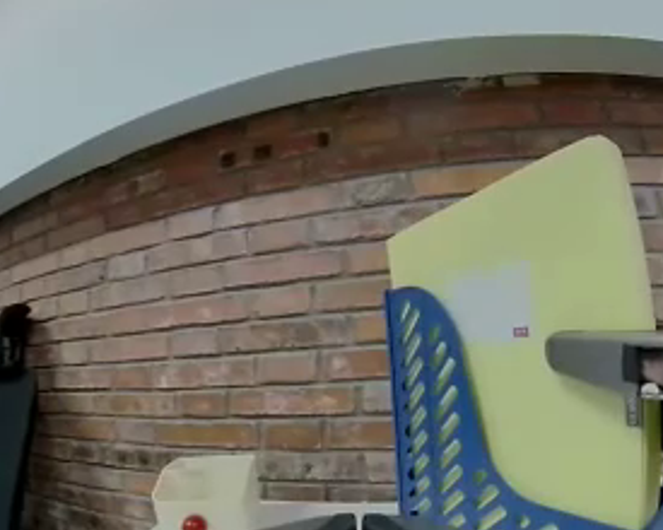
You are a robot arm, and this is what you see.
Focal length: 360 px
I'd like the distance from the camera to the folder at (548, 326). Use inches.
It's roughly 8.6 in from the lens.
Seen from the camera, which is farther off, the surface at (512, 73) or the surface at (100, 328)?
Probably the surface at (100, 328).
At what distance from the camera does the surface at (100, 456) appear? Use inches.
27.3 in from the camera.
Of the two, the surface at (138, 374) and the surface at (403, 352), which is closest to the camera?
The surface at (403, 352), I think.
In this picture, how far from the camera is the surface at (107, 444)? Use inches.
27.2 in from the camera.
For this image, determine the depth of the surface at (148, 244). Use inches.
Its depth is about 28.8 in.
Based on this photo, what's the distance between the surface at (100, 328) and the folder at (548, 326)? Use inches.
I get 33.4 in.
